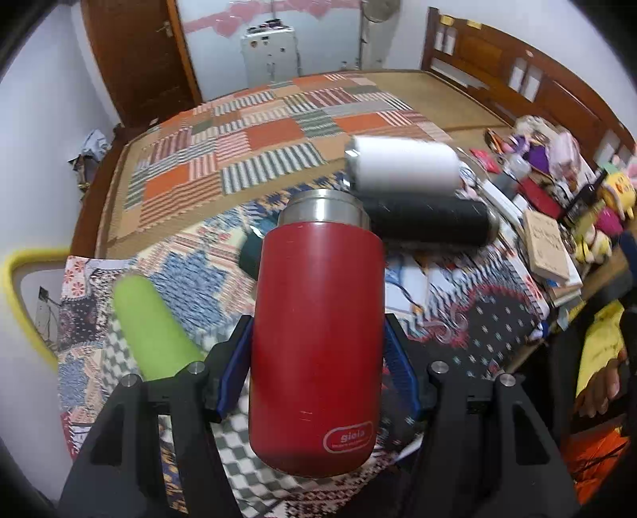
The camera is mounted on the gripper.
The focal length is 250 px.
closer to viewer the red cup at pixel x=316, y=342 vs the green cup at pixel x=151, y=330: The red cup.
viewer distance to the cloth at pixel x=199, y=279: 26.9 cm.
the spot at pixel x=287, y=49 camera depth: 118.0 cm.
depth reading for the spot at pixel x=376, y=277: 10.3 cm.
depth at the spot at pixel x=155, y=184: 65.9 cm.
the green cup at pixel x=151, y=330 to the cloth at pixel x=199, y=279 straight line: 10.1 cm.
camera depth of the spot at pixel x=245, y=159: 67.4 cm.
